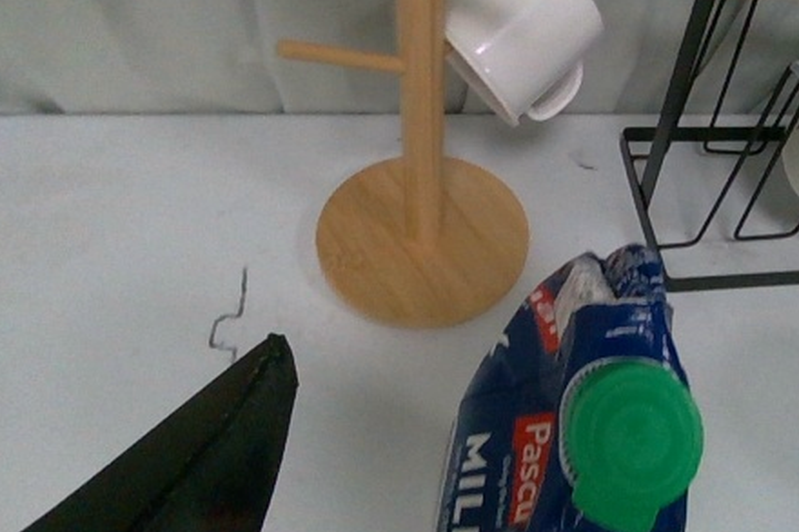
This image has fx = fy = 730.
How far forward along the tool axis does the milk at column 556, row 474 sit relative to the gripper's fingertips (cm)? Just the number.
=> 2.9
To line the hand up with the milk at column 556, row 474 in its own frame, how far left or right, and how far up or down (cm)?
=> 0.1 to the right; 6.3 down
